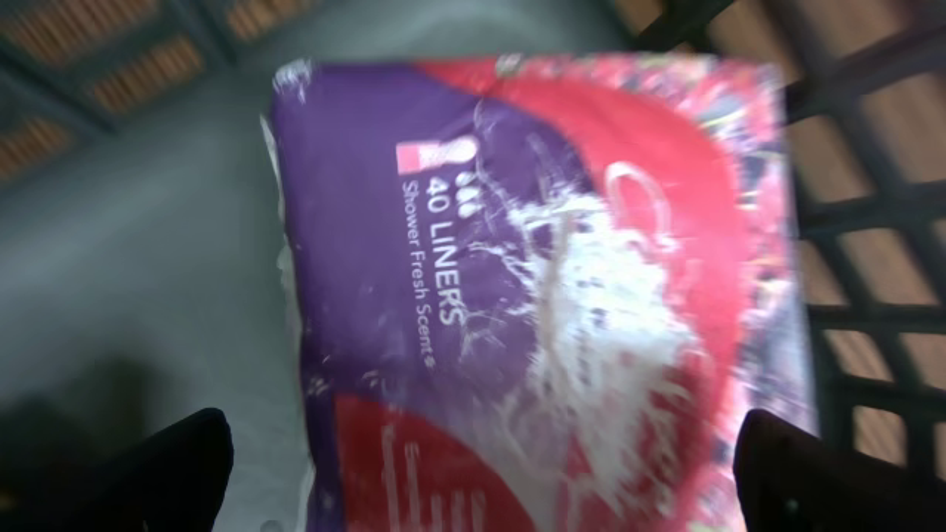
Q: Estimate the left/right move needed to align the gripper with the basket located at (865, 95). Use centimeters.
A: right by 9.5
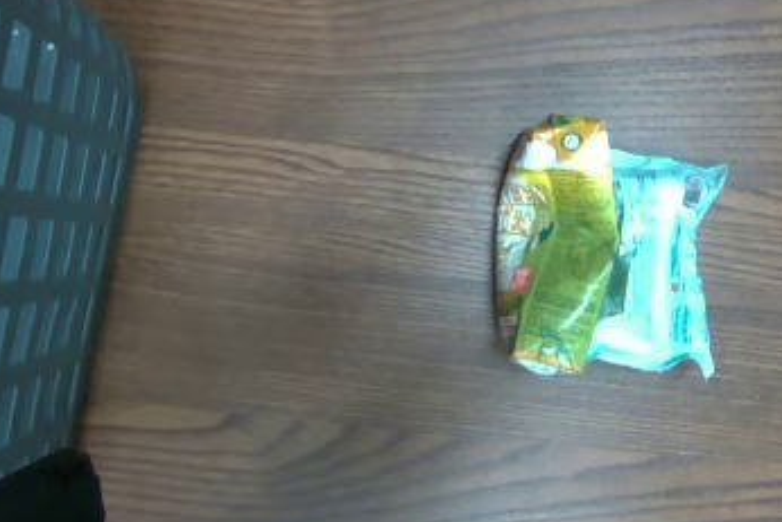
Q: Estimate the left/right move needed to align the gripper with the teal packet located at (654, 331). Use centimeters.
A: right by 9.9
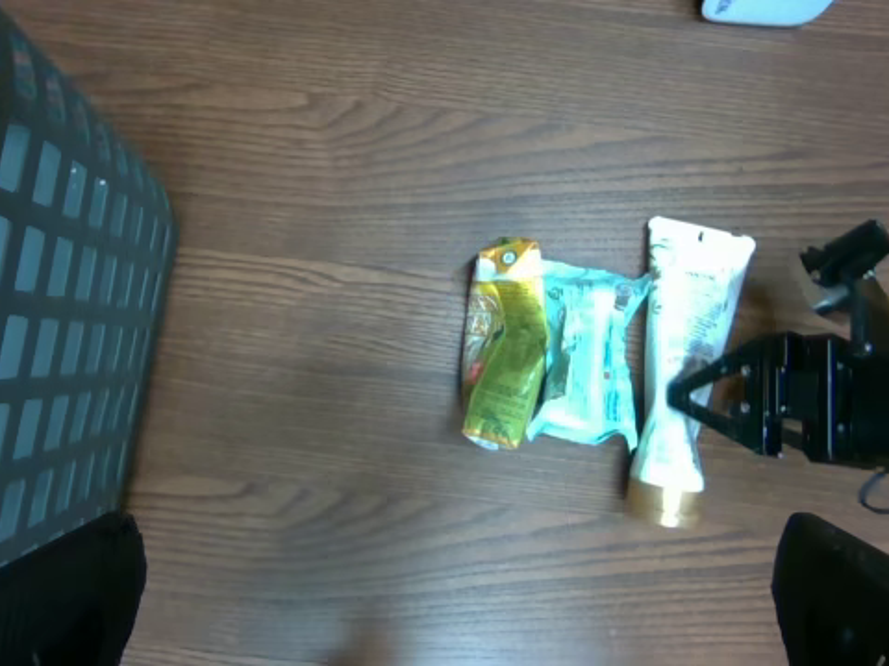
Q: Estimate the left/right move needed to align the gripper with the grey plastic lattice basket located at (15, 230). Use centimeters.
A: left by 16.6
